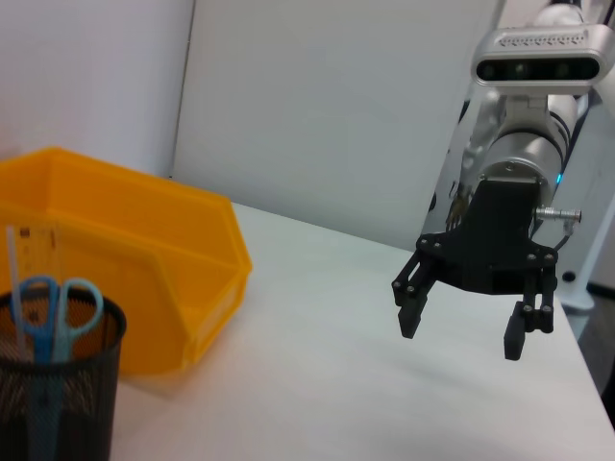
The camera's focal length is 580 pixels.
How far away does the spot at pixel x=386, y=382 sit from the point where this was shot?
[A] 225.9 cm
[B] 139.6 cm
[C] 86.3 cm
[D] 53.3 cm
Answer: [D] 53.3 cm
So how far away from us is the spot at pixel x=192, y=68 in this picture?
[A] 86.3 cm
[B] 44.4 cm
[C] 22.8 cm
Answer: [A] 86.3 cm
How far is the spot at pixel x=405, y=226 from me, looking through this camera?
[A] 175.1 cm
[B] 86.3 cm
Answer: [B] 86.3 cm
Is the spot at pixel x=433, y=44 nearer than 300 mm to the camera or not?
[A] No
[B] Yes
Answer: [A] No
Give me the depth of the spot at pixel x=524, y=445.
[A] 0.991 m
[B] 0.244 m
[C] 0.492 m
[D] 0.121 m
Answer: [C] 0.492 m
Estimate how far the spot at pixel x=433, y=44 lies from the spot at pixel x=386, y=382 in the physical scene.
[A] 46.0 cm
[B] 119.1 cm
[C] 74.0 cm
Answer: [A] 46.0 cm
